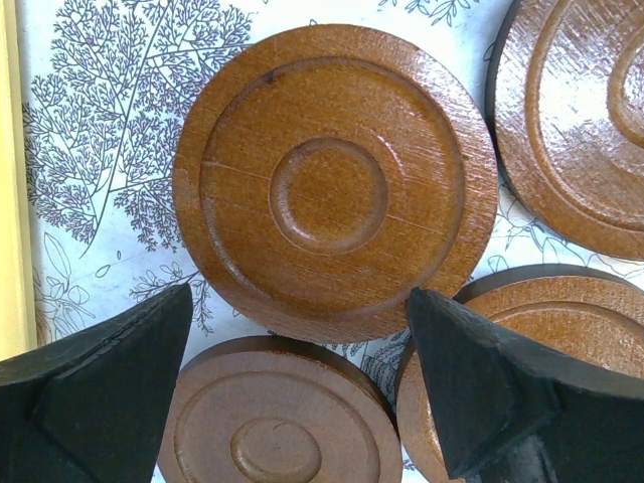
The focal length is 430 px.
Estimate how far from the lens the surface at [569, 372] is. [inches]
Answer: 3.0
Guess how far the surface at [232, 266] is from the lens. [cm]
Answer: 15.9
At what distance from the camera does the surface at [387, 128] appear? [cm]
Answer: 13.9
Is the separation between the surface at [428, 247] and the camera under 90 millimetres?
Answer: no
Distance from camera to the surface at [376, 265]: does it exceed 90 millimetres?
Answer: yes
